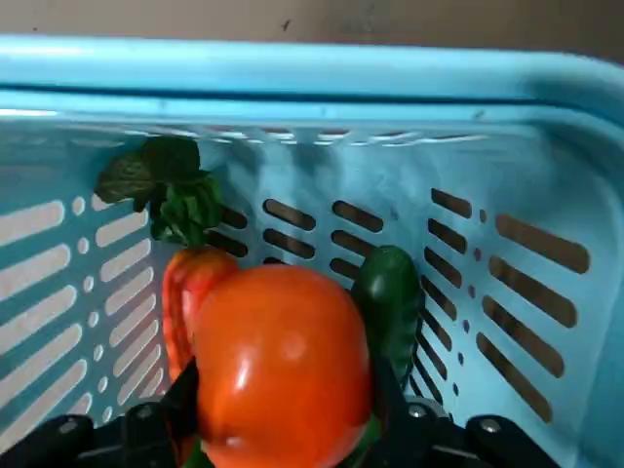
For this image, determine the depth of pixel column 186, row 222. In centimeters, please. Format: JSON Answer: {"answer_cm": 20.7}
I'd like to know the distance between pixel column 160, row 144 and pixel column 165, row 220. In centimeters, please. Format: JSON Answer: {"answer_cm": 5.5}
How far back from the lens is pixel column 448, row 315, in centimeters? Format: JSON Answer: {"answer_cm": 18.5}
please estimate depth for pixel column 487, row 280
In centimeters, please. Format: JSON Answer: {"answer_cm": 15.1}
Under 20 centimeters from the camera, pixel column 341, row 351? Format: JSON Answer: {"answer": true}
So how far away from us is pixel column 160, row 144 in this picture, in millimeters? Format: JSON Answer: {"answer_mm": 163}
